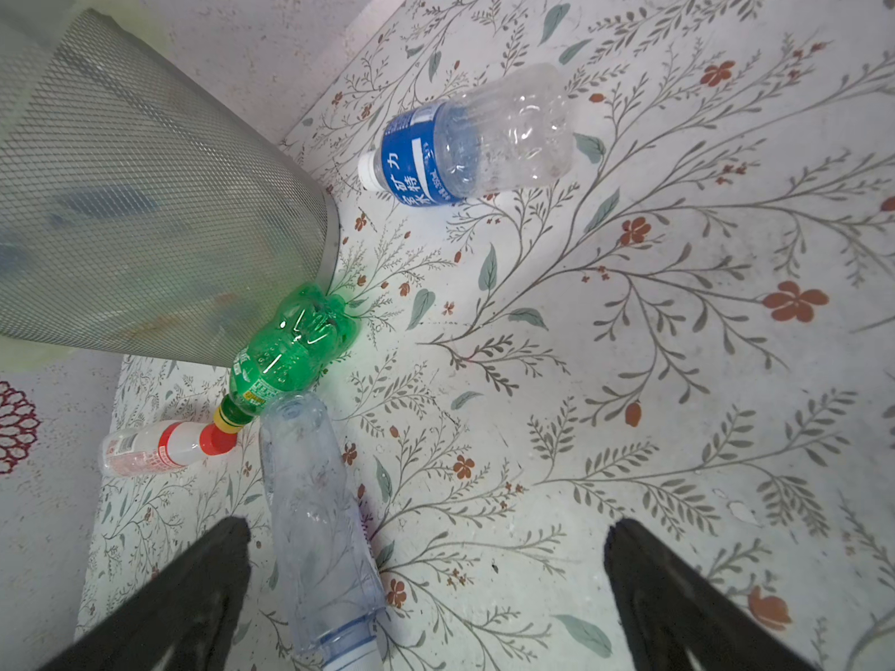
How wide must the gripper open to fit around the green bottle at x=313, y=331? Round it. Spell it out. six centimetres
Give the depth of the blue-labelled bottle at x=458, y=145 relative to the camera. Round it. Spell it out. twenty-four centimetres
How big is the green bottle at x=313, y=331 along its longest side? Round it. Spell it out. sixteen centimetres
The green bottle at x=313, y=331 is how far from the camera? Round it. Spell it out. thirty centimetres
